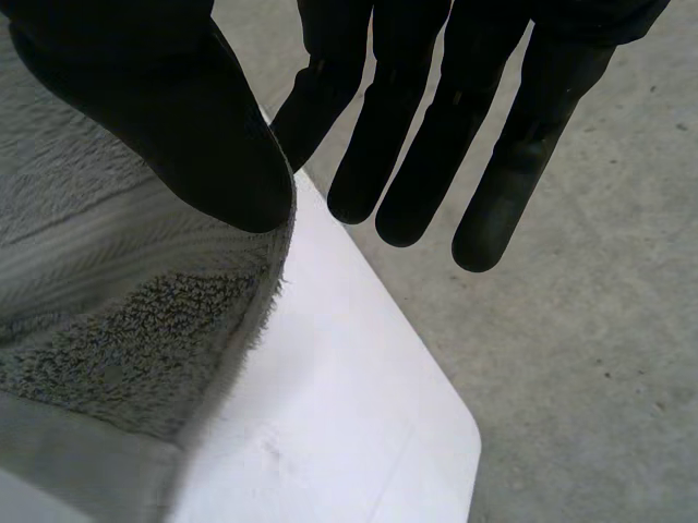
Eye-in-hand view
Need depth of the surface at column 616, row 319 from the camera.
58.7 cm

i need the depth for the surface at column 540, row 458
67.2 cm

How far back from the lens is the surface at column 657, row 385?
58.5 cm

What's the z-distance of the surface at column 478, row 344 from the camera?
67.4 cm

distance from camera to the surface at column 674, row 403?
58.0 cm

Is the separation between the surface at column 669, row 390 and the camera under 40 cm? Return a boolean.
false

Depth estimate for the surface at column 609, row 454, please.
62.9 cm

